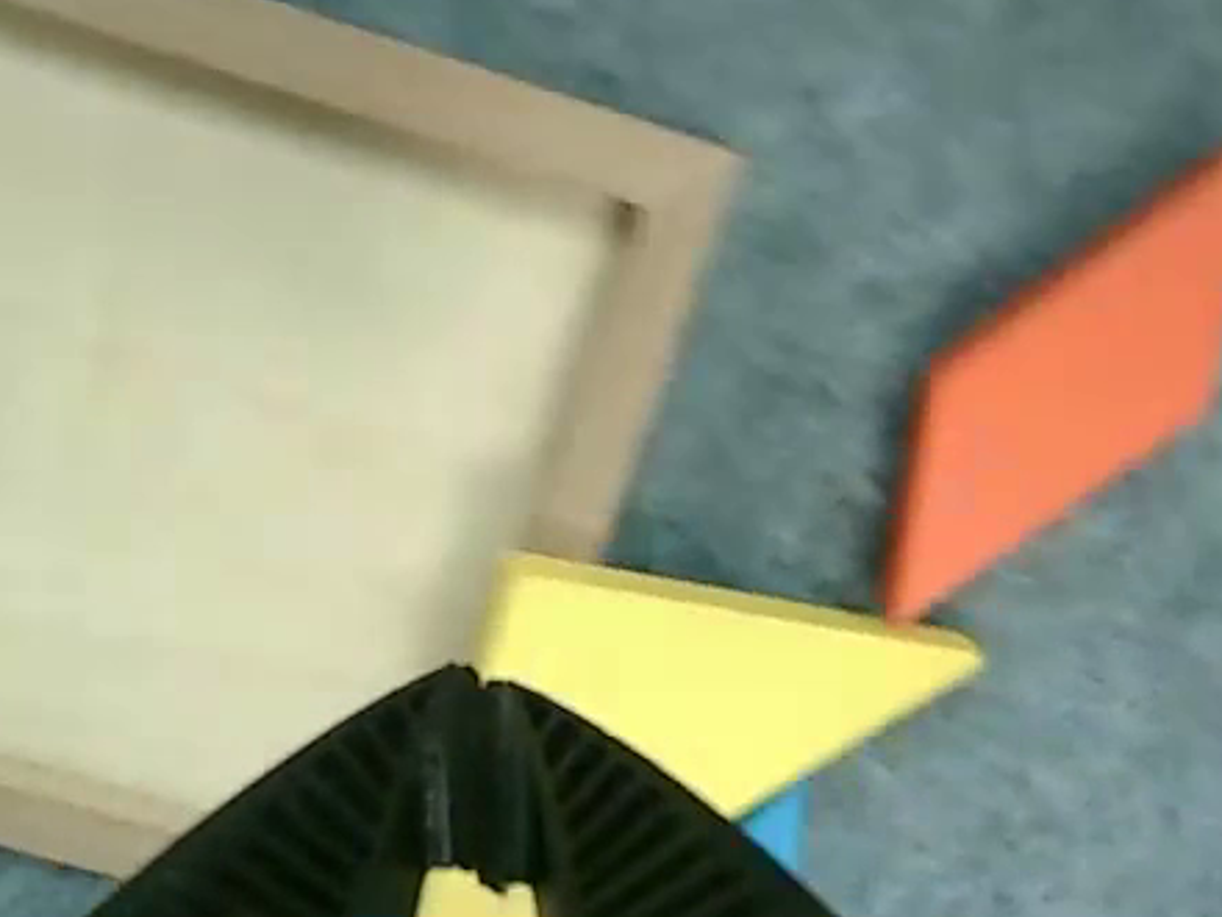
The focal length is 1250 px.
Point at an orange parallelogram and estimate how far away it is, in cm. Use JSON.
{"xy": [1076, 373], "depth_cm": 16.0}
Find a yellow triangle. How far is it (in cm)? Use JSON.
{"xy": [723, 679], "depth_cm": 16.6}
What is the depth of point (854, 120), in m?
0.162
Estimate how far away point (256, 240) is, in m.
0.165
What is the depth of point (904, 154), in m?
0.163
